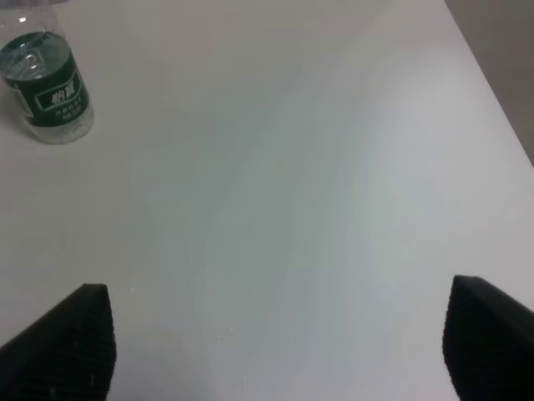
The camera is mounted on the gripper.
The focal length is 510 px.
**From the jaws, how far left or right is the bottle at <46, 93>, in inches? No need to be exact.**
I'd say 6 in left.

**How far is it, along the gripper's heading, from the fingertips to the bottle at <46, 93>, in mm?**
Close to 288 mm.

